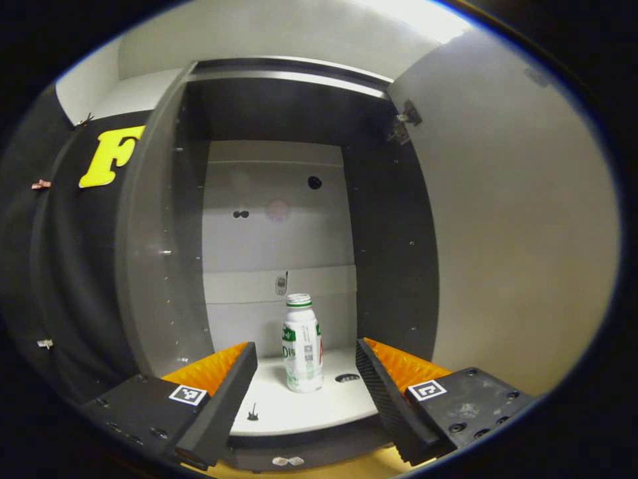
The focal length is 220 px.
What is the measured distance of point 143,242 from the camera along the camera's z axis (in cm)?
15.8

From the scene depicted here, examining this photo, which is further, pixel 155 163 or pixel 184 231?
pixel 184 231

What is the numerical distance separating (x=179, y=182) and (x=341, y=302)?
45.7 cm

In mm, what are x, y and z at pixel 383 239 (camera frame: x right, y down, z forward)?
(127, -1, 407)

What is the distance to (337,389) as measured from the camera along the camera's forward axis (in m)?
0.290

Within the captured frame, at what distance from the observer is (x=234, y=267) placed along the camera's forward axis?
0.438 meters

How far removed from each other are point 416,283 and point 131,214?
387 mm

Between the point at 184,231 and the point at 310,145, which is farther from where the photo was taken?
the point at 310,145

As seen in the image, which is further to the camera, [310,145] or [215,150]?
[310,145]

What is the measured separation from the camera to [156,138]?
16.2cm

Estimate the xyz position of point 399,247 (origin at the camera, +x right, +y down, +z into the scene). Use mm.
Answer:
(143, 16, 356)

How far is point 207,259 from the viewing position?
1.378ft

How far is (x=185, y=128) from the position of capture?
248 millimetres

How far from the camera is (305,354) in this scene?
293mm

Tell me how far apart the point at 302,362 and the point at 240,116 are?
0.540 metres

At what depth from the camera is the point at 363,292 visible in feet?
1.585

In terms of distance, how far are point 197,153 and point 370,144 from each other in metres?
0.365

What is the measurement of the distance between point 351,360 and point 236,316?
28.7 centimetres

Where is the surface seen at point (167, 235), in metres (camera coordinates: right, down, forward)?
(-0.195, -0.007, 0.224)

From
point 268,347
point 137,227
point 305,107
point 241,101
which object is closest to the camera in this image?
point 137,227

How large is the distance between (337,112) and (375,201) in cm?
22.9

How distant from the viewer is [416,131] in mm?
271

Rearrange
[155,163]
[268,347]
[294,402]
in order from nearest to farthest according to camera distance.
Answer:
[155,163], [294,402], [268,347]
